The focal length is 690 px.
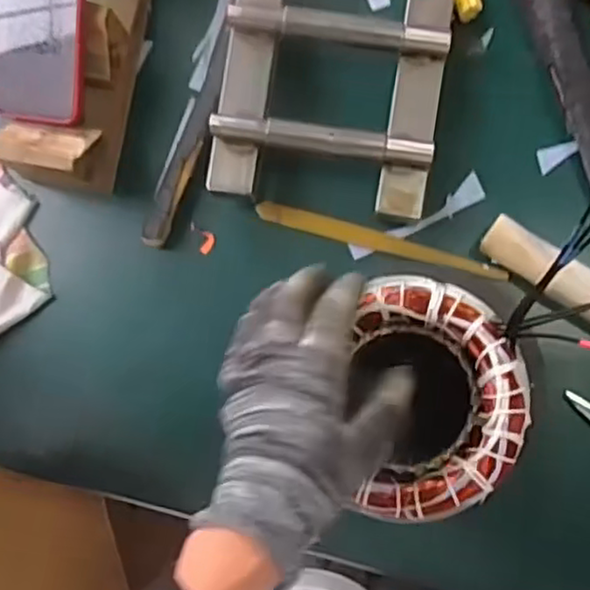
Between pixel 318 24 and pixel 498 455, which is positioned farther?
pixel 318 24

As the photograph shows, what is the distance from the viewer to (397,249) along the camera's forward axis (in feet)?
1.888

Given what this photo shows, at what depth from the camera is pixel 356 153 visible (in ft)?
1.773

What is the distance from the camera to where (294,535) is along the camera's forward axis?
31.5 centimetres

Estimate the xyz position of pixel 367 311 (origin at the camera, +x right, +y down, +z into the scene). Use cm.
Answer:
(4.2, 1.0, 40.0)

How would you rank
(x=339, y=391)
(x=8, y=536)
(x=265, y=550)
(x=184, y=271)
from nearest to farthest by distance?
1. (x=265, y=550)
2. (x=339, y=391)
3. (x=184, y=271)
4. (x=8, y=536)

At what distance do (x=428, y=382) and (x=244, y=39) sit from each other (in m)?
0.317

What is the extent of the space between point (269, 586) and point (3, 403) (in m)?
0.396

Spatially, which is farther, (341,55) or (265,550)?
(341,55)

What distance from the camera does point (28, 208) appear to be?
633 millimetres

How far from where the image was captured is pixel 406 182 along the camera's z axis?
55.3 centimetres

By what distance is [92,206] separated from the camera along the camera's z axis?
623 mm

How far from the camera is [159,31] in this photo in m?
0.645

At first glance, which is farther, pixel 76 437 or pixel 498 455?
pixel 76 437

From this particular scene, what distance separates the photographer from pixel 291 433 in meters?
0.327

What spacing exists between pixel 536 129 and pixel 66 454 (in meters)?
0.490

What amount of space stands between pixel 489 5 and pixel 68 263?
0.422 meters

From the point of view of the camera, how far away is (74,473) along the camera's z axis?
615 millimetres

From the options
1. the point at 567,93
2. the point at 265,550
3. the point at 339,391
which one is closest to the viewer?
the point at 265,550

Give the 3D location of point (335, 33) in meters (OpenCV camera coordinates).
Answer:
(0.033, -0.209, 0.561)

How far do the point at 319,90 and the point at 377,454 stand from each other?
338mm

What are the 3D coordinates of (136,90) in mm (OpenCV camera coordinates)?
(-141, -181, 628)

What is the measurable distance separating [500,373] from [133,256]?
352 millimetres
